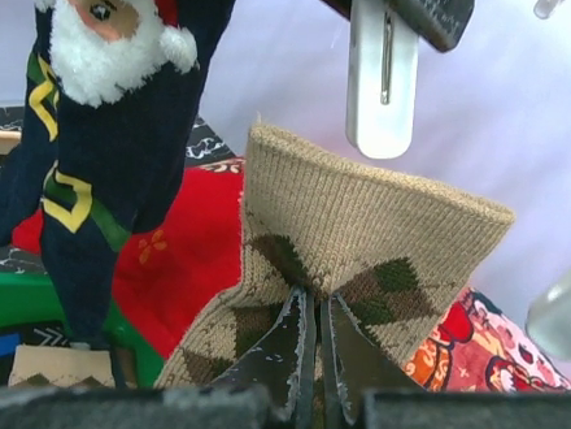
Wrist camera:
**Tell me: the surface at <431, 98> or the surface at <192, 349>, which is nearer the camera?**
The surface at <192, 349> is closer.

**Which of these is closer to the viewer: the surface at <282, 144> or the surface at <213, 237>?**
The surface at <282, 144>, by the look of it.

**Compute the depth of the surface at <244, 329> in camera coordinates.**
0.145 m, roughly.

**Distance between the surface at <282, 144> and the surface at <192, 349> please**
About 0.067 m, straight-line.

